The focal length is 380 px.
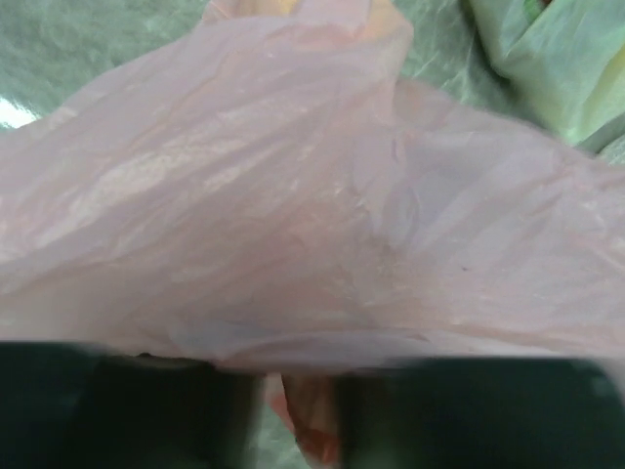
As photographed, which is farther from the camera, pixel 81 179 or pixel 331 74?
pixel 331 74

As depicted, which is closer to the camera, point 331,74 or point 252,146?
point 252,146

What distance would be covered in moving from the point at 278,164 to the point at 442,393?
0.200 metres

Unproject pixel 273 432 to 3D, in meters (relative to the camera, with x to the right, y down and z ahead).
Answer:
(-0.026, 0.138, 0.268)

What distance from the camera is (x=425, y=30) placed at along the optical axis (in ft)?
1.058

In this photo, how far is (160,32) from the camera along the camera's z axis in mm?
225

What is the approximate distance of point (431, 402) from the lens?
0.039 m

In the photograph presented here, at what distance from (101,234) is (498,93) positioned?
14.45 inches

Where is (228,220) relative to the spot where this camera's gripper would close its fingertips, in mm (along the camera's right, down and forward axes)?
(-39, -27, 60)

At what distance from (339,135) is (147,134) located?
11.3 cm

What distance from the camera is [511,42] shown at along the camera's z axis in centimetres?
30.2

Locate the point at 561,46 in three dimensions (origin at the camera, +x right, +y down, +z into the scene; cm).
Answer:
(19.0, -14.5, 28.8)

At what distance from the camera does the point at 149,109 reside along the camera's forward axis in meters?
0.211

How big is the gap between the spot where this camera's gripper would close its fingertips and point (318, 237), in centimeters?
8.2

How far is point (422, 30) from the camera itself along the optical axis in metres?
0.321

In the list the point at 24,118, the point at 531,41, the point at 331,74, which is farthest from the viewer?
the point at 531,41

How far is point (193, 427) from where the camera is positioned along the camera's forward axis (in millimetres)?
70

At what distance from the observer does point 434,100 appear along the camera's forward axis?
31.9cm

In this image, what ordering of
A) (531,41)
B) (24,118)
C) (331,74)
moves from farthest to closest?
1. (531,41)
2. (331,74)
3. (24,118)

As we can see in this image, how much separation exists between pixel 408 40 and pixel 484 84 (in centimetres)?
9.8

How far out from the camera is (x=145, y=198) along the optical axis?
199mm

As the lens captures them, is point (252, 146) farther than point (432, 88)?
No

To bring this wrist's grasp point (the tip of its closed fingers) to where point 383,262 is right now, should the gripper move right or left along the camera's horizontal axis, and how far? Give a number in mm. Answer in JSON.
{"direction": "right", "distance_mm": 52}

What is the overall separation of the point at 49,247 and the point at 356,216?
0.551ft

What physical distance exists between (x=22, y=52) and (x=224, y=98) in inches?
4.03

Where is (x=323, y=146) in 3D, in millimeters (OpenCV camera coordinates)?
(8, -57, 238)

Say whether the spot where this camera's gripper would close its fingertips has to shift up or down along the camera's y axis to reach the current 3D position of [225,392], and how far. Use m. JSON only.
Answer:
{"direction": "down", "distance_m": 0.020}
